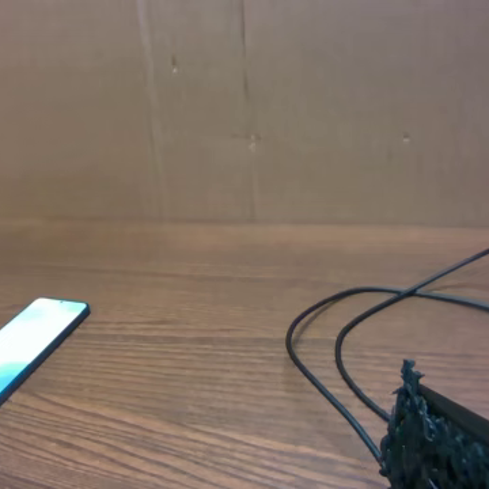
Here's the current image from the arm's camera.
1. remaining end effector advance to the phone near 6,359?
25.9 centimeters
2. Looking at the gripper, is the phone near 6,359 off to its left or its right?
Left
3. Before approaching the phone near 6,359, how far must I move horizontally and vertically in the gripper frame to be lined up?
Left: 16.8 centimeters, down: 20.2 centimeters
